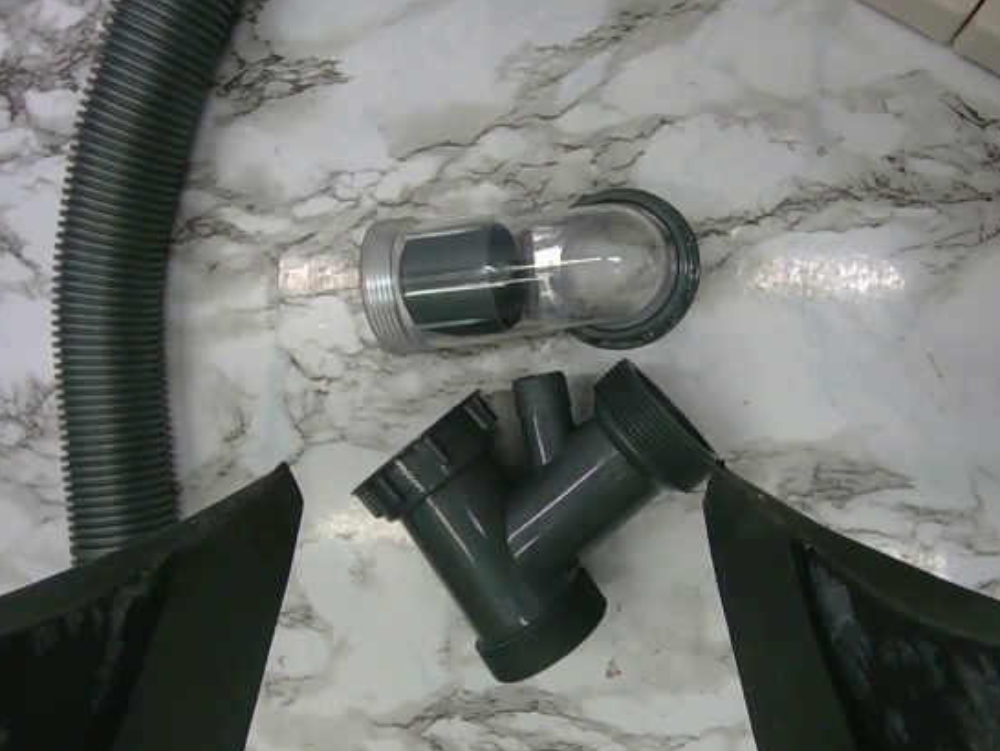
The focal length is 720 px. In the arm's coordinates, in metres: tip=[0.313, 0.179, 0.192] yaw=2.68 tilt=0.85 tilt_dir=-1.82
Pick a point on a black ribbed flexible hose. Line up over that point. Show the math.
Black ribbed flexible hose: at (176, 6)
Spot straight below the gripper: (593, 430)
Error right in the image ~ -0.182 m
Error up in the image ~ 0.183 m
Image right, in the arm's axes = (cos(yaw), sin(yaw)) = (cos(2.68), sin(2.68)) = (-0.895, 0.445)
Image up, in the arm's axes = (-sin(yaw), cos(yaw)) = (-0.445, -0.895)
Move = error right * image right + error up * image up = -0.182 * (-0.895, 0.445) + 0.183 * (-0.445, -0.895) = (0.081, -0.245) m
Goal = tip + move = (0.313, 0.179) + (0.081, -0.245) = (0.394, -0.066) m
Distance to move = sqrt(0.081**2 + (-0.245)**2) = 0.258 m
Lined up before the move (within 0.02 m)? 0.258 >= 0.02, so no
